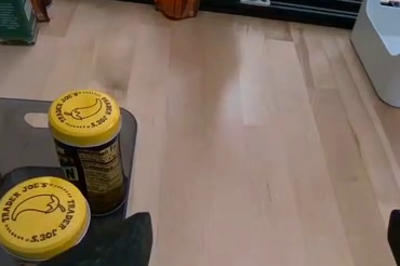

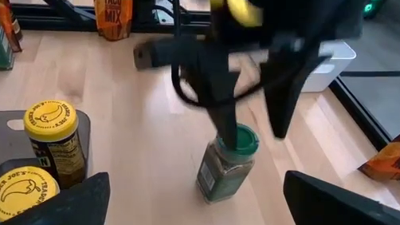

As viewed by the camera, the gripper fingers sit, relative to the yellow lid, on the right.
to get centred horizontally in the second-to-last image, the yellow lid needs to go right.
